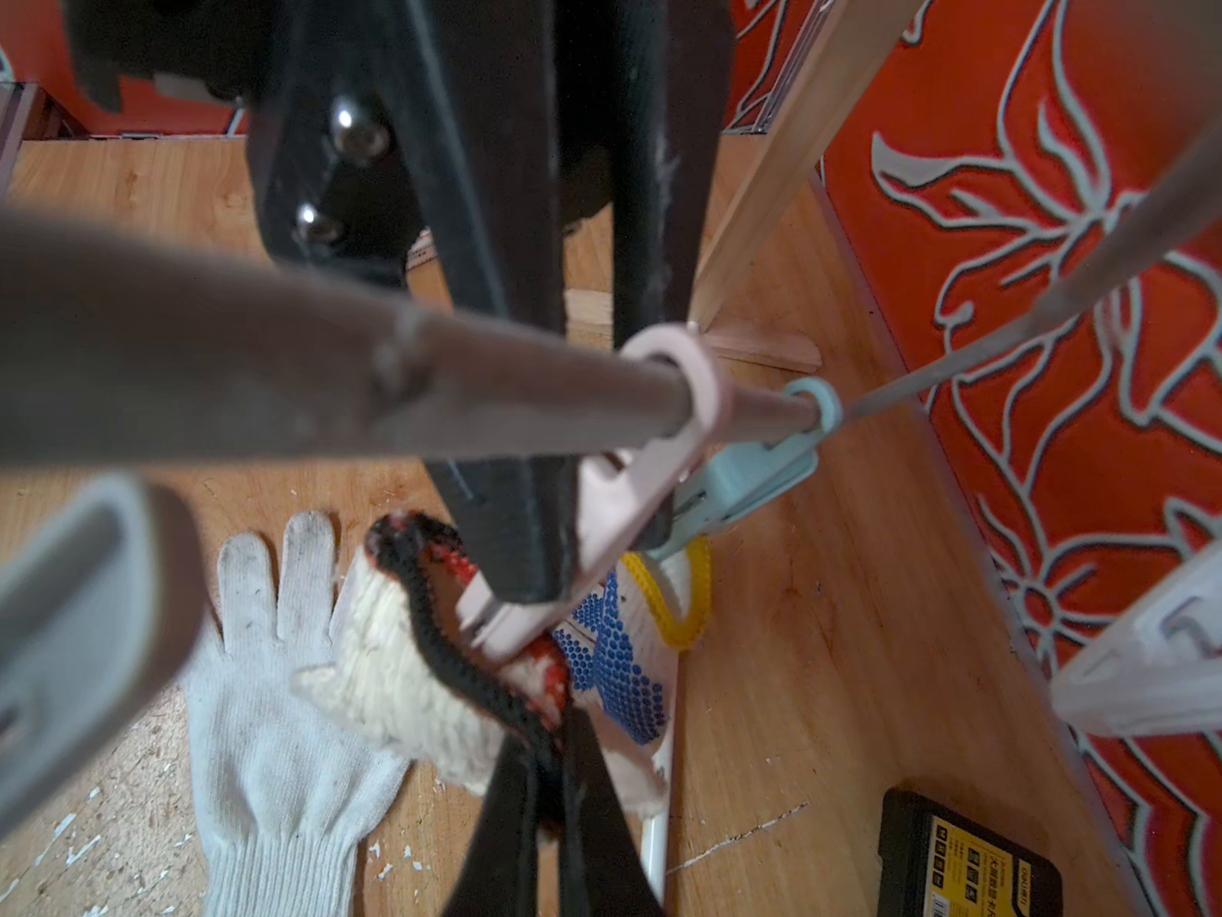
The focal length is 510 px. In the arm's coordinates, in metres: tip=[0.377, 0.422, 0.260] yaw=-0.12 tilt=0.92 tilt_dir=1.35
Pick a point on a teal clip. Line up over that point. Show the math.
Teal clip: at (745, 477)
Spot straight below the gripper: (497, 723)
Gap right in the image ≈ 0.052 m
Gap up in the image ≈ 0.056 m
Image right, in the arm's axes = (cos(yaw), sin(yaw)) = (cos(-0.12), sin(-0.12)) = (0.993, -0.120)
Image up, in the arm's axes = (-sin(yaw), cos(yaw)) = (0.120, 0.993)
Move = gap right * image right + gap up * image up = 0.052 * (0.993, -0.120) + 0.056 * (0.120, 0.993) = (0.058, 0.049) m
Target = tip + move = (0.377, 0.422) + (0.058, 0.049) = (0.435, 0.471) m
Length of the move = sqrt(0.058^2 + 0.049^2) = 0.076 m
Lined up before the move (within 0.02 m)? 0.076 >= 0.02, so no
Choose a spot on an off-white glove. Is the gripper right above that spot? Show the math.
Off-white glove: at (402, 682)
Spot straight below the gripper: (497, 723)
Gap right in the image ≈ -0.027 m
Gap up in the image ≈ 0.008 m
Image right, in the arm's axes = (cos(yaw), sin(yaw)) = (cos(-0.12), sin(-0.12)) = (0.993, -0.120)
Image up, in the arm's axes = (-sin(yaw), cos(yaw)) = (0.120, 0.993)
Move = gap right * image right + gap up * image up = -0.027 * (0.993, -0.120) + 0.008 * (0.120, 0.993) = (-0.026, 0.011) m
Target = tip + move = (0.377, 0.422) + (-0.026, 0.011) = (0.351, 0.433) m
Length of the move = sqrt((-0.026)^2 + 0.011^2) = 0.028 m
Lined up (within 0.02 m)? 0.028 >= 0.02, so no
